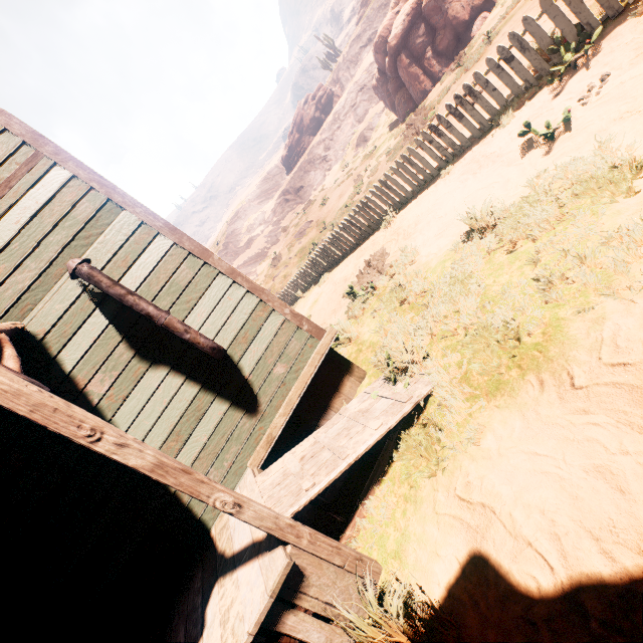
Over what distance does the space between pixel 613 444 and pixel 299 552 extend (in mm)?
2191

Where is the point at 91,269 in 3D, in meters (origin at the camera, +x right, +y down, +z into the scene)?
(-2.42, -0.55, 3.39)

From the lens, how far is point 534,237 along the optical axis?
345 cm

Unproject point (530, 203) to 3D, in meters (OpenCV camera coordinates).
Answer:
(2.47, -1.39, 3.79)

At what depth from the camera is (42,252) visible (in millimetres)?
3600

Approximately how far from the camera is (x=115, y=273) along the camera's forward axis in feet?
12.5

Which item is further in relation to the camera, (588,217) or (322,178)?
(322,178)

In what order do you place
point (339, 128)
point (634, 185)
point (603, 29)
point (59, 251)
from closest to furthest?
point (634, 185), point (59, 251), point (603, 29), point (339, 128)

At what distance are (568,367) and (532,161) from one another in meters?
3.54

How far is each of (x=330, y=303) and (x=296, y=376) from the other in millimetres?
5677

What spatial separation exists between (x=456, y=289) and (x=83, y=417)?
3781mm

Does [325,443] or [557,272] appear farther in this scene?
[325,443]

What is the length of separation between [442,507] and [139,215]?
14.6ft

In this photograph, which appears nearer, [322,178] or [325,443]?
[325,443]

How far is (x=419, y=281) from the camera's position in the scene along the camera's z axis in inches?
200

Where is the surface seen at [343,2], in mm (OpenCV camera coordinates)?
(4665, -68895, 69438)

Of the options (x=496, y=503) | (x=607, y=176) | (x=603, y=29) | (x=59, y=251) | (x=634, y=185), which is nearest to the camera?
(x=496, y=503)

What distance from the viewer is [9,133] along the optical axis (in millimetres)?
3592

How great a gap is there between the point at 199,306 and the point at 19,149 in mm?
2582

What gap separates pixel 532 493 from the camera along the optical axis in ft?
6.77

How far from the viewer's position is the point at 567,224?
3203 mm

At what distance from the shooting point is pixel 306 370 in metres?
4.41

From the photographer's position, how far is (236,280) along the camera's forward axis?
427 cm
